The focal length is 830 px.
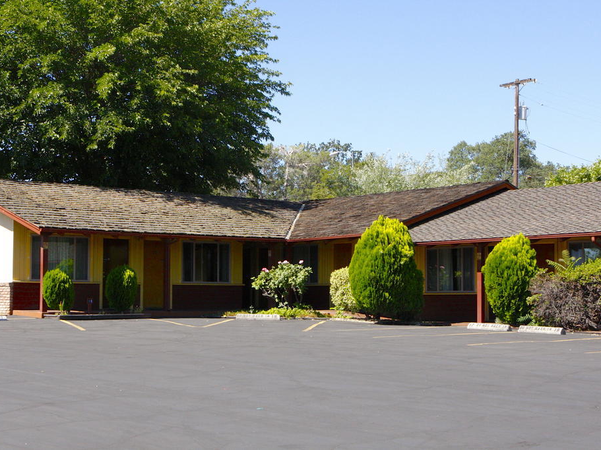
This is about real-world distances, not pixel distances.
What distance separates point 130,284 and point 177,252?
327 centimetres

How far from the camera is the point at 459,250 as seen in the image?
25.7 meters

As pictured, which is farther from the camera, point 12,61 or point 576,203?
point 12,61

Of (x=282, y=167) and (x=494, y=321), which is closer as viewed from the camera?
(x=494, y=321)

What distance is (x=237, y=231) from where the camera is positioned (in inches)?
1113

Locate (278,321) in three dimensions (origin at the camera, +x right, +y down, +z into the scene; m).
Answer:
(-0.65, 2.83, 24.14)

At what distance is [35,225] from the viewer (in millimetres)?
23282

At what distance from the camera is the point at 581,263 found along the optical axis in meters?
23.1

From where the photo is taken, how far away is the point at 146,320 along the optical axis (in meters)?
23.7

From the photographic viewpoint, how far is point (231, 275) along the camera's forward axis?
2903 centimetres

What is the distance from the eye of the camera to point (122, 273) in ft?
81.7

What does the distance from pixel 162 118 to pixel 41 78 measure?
562cm

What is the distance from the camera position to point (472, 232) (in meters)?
24.4

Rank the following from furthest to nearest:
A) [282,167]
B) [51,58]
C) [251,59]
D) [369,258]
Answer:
[282,167] → [251,59] → [51,58] → [369,258]

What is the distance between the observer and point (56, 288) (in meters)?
23.5

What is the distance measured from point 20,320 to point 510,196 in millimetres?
16599

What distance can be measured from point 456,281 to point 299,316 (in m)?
5.04

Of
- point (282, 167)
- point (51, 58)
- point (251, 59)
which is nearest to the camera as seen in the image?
point (51, 58)

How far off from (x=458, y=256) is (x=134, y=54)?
57.1ft

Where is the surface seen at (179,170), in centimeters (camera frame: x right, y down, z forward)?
(-560, -254, 3833)

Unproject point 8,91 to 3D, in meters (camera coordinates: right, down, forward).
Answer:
(-11.82, -5.42, 33.45)

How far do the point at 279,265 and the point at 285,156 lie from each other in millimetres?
48352
